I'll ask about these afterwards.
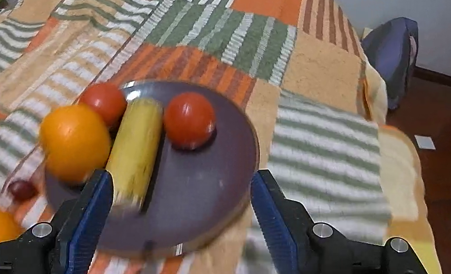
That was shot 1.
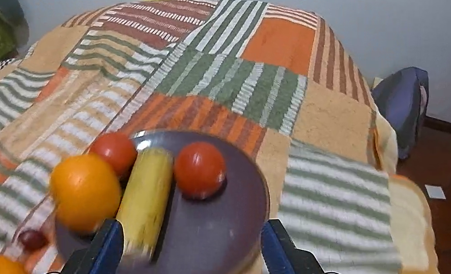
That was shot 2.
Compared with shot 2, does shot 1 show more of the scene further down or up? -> down
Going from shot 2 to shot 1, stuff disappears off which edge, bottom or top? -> top
